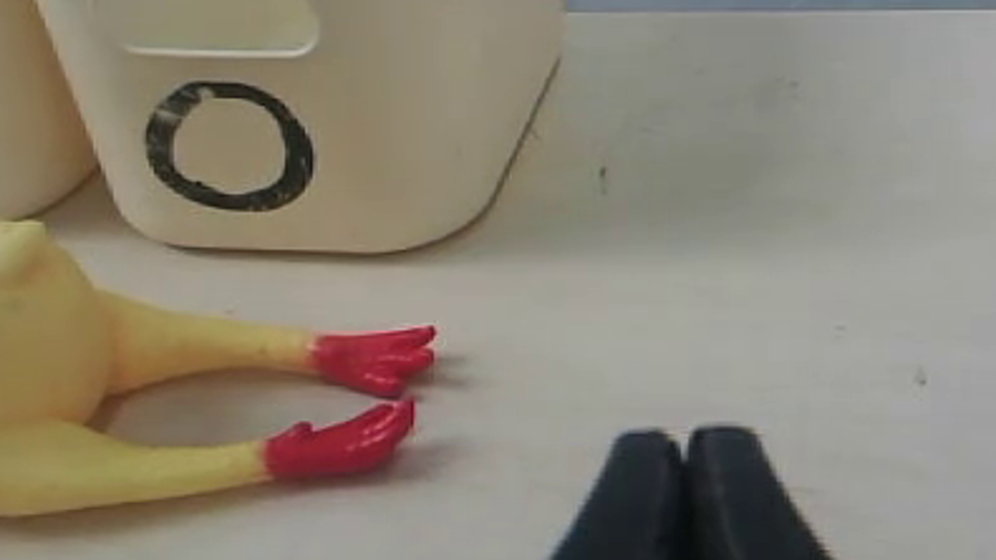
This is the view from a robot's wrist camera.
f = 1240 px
| the chicken near (x=8, y=351) separation from fingertips | 31.3 centimeters |
